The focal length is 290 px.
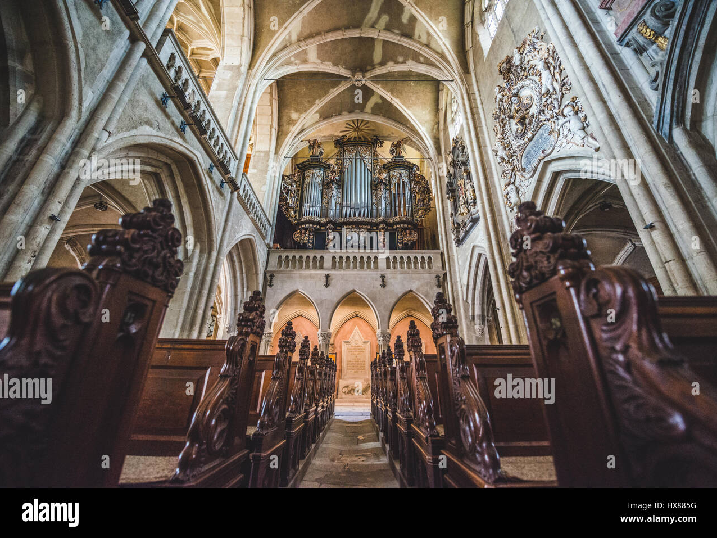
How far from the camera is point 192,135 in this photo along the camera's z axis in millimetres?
5182

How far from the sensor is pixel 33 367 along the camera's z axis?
69 cm

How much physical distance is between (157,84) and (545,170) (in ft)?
20.3

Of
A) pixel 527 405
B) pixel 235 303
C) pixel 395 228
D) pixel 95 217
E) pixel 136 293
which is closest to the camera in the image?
pixel 136 293

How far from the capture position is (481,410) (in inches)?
52.2

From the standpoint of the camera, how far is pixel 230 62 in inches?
294

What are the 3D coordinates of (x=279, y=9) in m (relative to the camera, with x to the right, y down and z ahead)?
(-2.15, -7.06, 7.96)

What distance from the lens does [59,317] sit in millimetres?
709

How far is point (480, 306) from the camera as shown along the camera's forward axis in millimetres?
8477

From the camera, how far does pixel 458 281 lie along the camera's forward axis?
9088 mm

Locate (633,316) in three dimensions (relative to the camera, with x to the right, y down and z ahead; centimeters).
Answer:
(66, 11, 70)

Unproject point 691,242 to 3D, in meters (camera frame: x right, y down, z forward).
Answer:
(3.10, -0.25, 2.71)

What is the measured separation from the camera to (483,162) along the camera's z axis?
6.81 m

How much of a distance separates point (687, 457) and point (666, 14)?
174 inches

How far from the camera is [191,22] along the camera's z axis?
8.34 metres

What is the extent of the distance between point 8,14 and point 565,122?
6.53 meters

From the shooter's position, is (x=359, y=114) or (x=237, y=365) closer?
(x=237, y=365)

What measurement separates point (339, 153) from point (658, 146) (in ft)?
37.1

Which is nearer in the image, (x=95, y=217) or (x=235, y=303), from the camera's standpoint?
(x=95, y=217)

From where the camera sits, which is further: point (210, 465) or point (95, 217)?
point (95, 217)

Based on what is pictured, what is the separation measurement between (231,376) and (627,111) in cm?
467

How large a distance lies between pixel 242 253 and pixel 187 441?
823 cm

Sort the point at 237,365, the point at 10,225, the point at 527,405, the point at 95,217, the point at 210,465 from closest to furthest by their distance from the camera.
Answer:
the point at 210,465 < the point at 237,365 < the point at 527,405 < the point at 10,225 < the point at 95,217
